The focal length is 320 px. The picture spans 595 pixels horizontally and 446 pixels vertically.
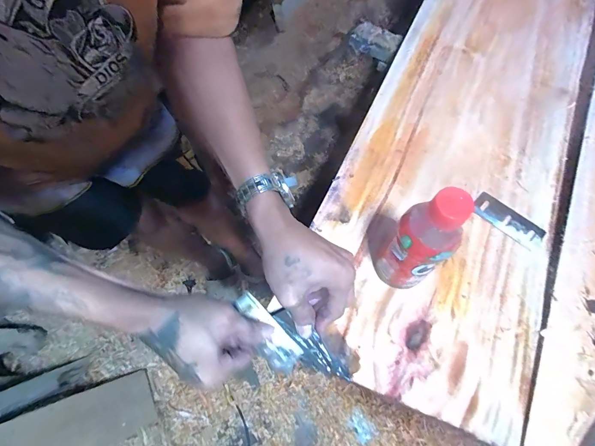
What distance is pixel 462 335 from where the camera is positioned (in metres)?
0.37

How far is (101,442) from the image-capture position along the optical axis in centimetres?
91.6

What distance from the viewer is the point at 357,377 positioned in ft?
1.16

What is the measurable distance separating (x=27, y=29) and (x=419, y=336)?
43.5cm

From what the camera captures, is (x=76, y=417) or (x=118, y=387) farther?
(x=118, y=387)

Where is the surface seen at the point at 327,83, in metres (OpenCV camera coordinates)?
(0.159, -0.743, 1.707)

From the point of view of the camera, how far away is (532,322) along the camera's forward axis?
371 millimetres

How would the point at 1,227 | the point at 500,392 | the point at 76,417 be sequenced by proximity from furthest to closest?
the point at 76,417 > the point at 500,392 > the point at 1,227

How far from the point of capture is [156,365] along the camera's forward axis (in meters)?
1.13

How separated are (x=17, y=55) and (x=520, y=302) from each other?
0.52 metres

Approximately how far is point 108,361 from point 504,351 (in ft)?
3.87

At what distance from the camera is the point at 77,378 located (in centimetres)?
101.2

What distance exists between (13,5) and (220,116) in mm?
162

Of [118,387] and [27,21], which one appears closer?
[27,21]

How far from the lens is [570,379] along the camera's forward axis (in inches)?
13.82

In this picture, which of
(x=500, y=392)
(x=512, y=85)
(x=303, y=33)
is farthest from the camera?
(x=303, y=33)

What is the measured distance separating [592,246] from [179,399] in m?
1.18

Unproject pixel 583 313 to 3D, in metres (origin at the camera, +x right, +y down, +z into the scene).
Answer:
(0.335, 0.106, 0.376)

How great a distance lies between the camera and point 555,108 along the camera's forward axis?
499 mm

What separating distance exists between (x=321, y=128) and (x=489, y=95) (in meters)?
1.08

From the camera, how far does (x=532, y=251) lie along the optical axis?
0.40m

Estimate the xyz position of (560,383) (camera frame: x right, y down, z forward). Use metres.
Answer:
(0.288, 0.175, 0.351)

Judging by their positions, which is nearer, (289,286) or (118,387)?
(289,286)
